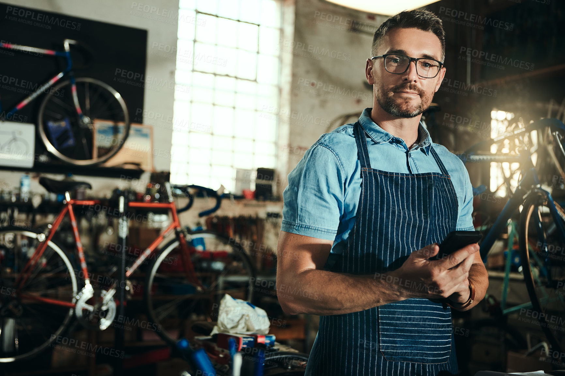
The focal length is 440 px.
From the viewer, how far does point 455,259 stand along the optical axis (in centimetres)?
92

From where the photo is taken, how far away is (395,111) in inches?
48.1

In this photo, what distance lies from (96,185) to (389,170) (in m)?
3.57

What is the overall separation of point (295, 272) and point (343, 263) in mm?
180

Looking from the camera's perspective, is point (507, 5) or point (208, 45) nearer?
point (507, 5)

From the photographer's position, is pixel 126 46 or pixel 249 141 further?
pixel 249 141

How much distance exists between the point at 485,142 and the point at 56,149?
11.7ft

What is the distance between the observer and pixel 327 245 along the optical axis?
3.45ft

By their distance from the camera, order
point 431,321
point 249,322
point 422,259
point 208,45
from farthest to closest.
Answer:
point 208,45
point 249,322
point 431,321
point 422,259

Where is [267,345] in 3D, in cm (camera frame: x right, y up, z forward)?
(-6, -61, 169)

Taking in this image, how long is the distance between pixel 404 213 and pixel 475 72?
3.65 metres

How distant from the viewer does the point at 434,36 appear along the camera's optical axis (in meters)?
1.24

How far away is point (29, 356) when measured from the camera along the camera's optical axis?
10.3ft

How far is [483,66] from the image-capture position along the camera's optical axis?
13.9 ft

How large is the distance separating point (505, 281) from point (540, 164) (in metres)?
0.78

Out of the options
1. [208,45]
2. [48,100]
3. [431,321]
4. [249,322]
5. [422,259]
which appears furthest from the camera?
[208,45]

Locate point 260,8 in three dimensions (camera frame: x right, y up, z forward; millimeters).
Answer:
(-267, 2218, 5367)

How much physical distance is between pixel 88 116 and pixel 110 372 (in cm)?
230

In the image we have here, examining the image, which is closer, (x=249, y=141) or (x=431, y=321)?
(x=431, y=321)

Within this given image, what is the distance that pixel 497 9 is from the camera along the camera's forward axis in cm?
416

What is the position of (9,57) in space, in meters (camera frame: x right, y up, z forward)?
(-2.44, 1.17, 3.89)

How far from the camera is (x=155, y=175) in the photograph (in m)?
4.27

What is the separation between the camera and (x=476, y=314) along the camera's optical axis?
10.6ft
